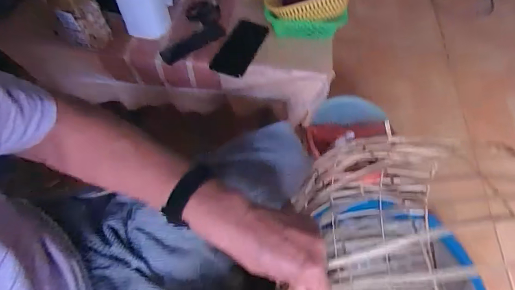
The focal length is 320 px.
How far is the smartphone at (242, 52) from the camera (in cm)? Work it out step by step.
Edges: (256, 22), (222, 74)
True size across the view: about 13.6 cm
Size in the image = sqrt((256 - 222)^2 + (74 - 22)^2) = 62 px
Distance = focal length * true size / size in the image = 320 * 13.6 / 62 = 70.2 cm
